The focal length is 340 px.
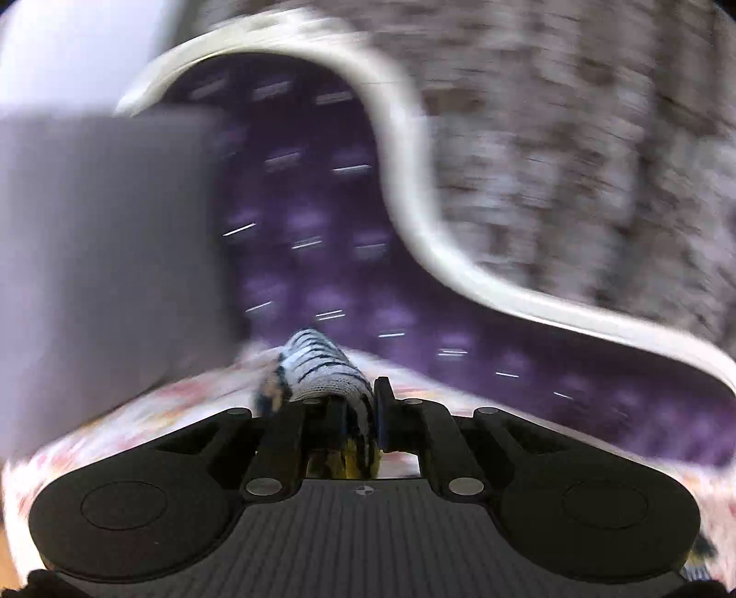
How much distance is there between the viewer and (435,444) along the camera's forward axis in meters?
0.07

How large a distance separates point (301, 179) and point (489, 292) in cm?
31.7

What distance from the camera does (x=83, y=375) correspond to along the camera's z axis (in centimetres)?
24.4

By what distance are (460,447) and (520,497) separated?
0.02 metres

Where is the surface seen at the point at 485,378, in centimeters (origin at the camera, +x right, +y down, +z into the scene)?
(17.6, 10.3, 46.9)

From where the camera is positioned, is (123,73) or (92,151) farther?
(123,73)

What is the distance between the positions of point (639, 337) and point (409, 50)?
56.6 centimetres

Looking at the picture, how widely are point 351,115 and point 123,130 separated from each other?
31.8cm

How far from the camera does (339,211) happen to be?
1.575ft

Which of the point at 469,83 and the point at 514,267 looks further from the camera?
the point at 514,267

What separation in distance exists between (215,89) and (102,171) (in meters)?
0.25

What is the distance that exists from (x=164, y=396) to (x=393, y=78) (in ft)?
1.78

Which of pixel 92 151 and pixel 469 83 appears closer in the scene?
pixel 92 151

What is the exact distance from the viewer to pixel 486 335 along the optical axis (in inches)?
18.38

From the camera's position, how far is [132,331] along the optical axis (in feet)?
0.95

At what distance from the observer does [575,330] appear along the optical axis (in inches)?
16.87

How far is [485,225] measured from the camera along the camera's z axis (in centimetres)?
47.2

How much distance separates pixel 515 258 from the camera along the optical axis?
487 mm

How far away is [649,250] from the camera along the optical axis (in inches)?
14.55

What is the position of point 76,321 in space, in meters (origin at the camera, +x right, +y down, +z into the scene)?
(-0.266, 0.013, 0.235)

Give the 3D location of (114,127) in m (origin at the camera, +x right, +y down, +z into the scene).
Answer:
(-0.256, -0.185, 0.246)
